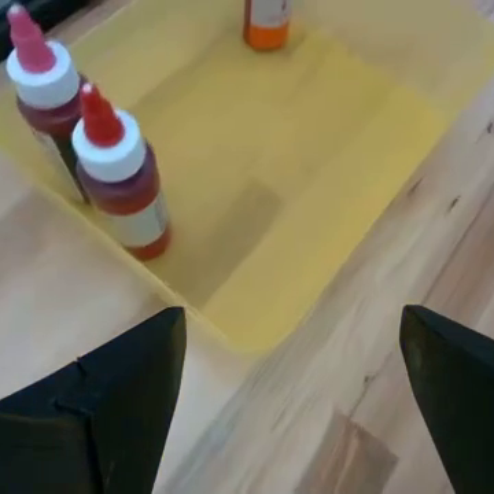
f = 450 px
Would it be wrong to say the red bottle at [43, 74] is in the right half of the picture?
yes
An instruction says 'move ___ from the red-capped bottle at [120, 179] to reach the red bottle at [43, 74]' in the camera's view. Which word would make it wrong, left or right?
right
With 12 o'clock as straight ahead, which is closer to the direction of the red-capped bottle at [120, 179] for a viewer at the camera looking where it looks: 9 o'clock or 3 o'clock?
9 o'clock
